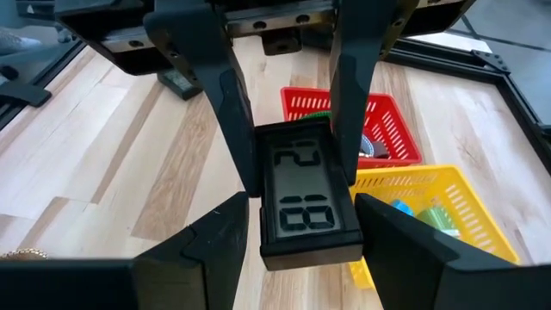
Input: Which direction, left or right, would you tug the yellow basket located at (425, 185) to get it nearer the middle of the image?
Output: left
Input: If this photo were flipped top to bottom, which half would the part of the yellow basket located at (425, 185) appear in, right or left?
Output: right
